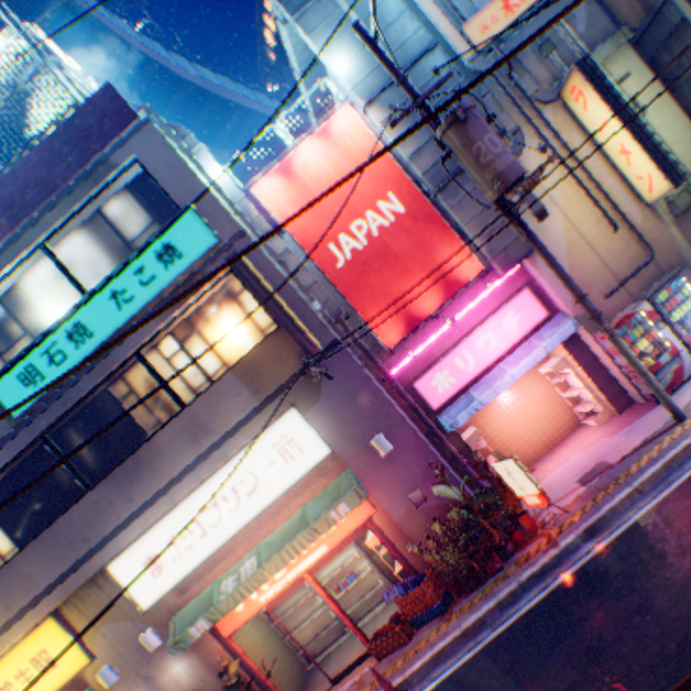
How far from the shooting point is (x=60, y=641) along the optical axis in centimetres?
1313

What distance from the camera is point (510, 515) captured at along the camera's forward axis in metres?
11.8

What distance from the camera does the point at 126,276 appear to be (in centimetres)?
1329

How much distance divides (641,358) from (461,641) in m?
7.65

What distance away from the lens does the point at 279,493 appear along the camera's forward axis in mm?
12862

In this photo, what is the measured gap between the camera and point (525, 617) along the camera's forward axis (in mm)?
9466

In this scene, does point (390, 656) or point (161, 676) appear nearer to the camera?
point (390, 656)

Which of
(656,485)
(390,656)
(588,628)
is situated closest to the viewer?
(588,628)

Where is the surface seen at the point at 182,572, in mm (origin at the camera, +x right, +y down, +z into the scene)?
(-3505, 4999, 12959)

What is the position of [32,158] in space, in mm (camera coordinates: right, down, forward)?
(-6369, -3741, 13690)

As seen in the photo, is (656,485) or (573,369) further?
(573,369)

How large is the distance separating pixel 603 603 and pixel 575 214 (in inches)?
371

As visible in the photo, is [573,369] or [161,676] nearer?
[161,676]

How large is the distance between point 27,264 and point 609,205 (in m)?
13.1

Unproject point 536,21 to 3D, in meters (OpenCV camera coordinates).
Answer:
(4.45, -7.28, 14.32)

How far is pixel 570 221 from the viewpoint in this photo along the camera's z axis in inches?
564

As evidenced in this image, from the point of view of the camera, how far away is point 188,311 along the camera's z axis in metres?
13.4

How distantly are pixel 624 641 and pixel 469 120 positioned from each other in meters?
8.66

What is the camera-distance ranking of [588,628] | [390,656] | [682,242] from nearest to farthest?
[588,628], [390,656], [682,242]

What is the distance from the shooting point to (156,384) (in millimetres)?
13807

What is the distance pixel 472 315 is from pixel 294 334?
16.6ft

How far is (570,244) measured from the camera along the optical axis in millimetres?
14281

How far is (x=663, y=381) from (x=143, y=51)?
1173 inches
